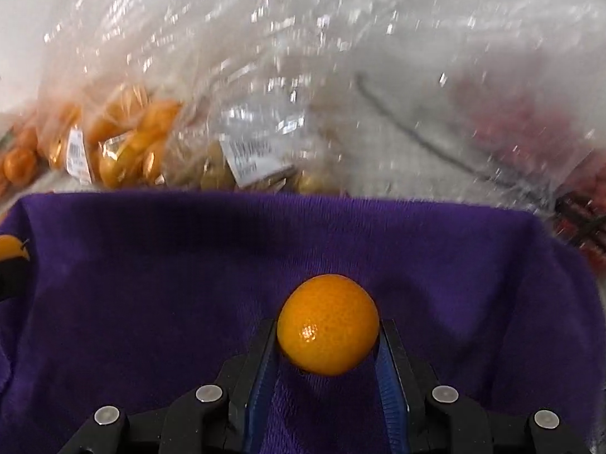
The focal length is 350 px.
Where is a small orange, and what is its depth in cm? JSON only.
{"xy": [328, 324], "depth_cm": 9.9}
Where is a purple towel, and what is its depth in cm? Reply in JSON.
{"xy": [148, 289], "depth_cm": 16.2}
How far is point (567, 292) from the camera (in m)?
0.114
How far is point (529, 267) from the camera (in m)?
0.127
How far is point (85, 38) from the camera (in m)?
0.166
